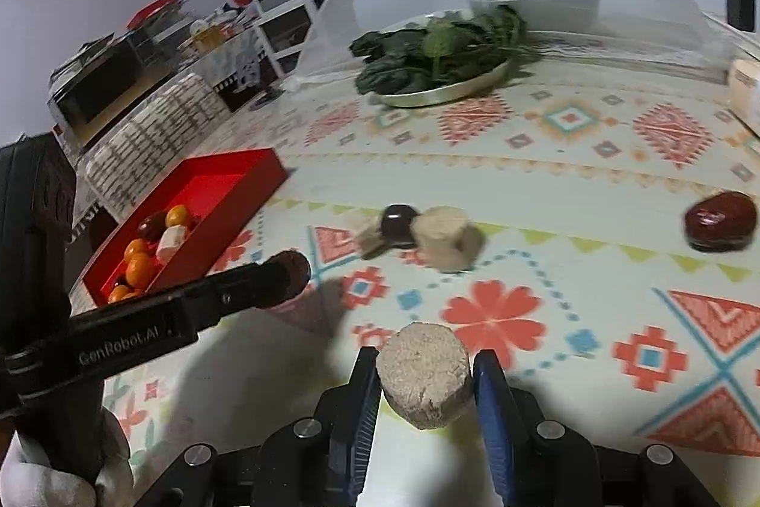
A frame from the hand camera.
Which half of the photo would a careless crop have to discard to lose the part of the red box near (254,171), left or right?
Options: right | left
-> left
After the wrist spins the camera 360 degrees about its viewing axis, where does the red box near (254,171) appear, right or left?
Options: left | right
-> left
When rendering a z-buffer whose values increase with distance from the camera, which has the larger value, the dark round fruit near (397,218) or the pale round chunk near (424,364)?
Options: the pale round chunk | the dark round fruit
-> the dark round fruit
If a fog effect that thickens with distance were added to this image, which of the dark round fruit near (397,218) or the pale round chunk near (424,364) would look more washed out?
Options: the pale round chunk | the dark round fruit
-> the dark round fruit
